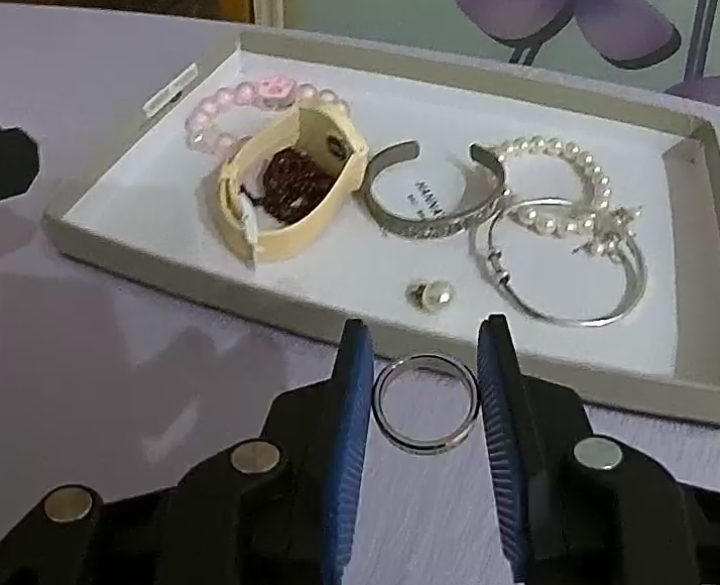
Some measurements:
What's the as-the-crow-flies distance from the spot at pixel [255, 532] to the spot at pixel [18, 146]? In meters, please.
Looks like 0.130 metres.

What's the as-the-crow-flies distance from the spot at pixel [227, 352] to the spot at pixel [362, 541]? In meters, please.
Looks like 0.090 metres.

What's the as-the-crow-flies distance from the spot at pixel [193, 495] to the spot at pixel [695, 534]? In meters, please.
Looks like 0.066 metres.

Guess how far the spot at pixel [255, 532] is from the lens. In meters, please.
Roughly 0.077 metres from the viewpoint.

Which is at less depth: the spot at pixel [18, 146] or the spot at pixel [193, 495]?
The spot at pixel [193, 495] is the nearer one.

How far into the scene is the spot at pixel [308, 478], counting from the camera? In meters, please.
Roughly 0.085 metres from the viewpoint.

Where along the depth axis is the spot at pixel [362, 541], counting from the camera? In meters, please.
0.187 metres or so.

